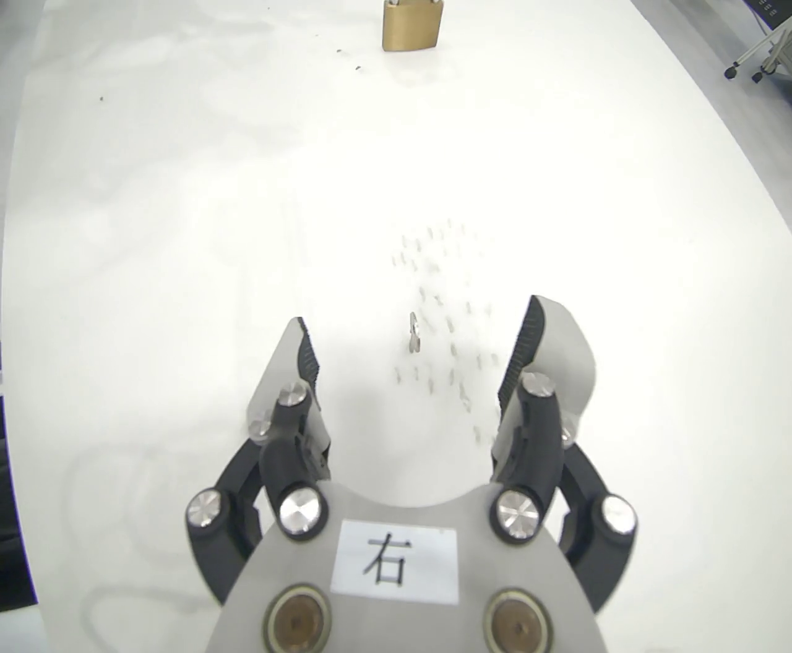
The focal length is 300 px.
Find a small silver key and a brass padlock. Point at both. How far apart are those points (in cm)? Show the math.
Small silver key: pixel (414, 333), depth ≈ 16.6 cm
Brass padlock: pixel (411, 27), depth ≈ 21.1 cm
Difference across the image ≈ 22.8 cm
Depth difference = 21.1 − 16.6 = 4.5 cm
Distance = √(difference across the image² + depth difference²) = √(22.8² + 4.5²) = 23.2 cm
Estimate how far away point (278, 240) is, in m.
0.175
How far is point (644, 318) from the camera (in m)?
0.184
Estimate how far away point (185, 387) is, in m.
0.150
